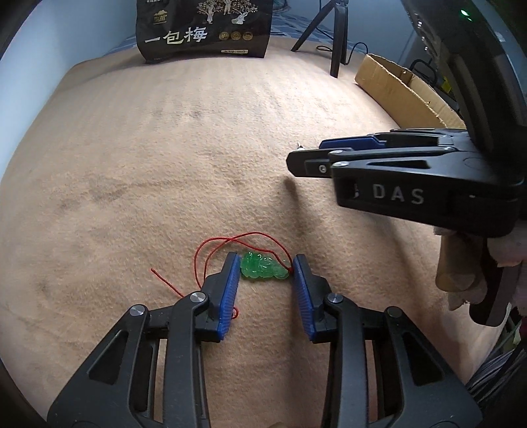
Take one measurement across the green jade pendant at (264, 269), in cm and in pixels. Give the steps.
Physical span ≈ 1.4 cm
Endpoints: (263, 278), (266, 255)
Apparent span = sqrt((266 - 263)^2 + (278 - 255)^2) = 23 px
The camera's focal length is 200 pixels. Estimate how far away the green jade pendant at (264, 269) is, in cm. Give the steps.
Distance from the camera = focal length * physical span / apparent span = 200 * 1.4 / 23 = 12.2 cm
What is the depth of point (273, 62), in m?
0.283
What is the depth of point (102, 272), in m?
0.101
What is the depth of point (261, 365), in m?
0.092
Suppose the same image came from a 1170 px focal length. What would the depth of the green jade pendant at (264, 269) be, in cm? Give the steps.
Distance from the camera = focal length * physical span / apparent span = 1170 * 1.4 / 23 = 71.2 cm
